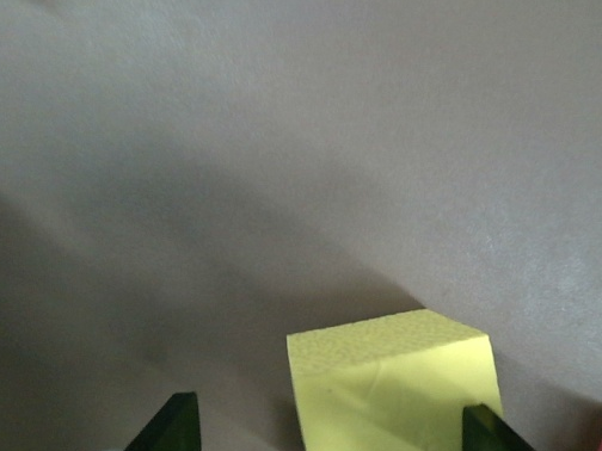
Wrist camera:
which way to nudge the arm for the yellow block, left or right
Answer: right
Work out how far the yellow block is from the camera's viewpoint. In centimetres, please. Round it.
Answer: 13 centimetres
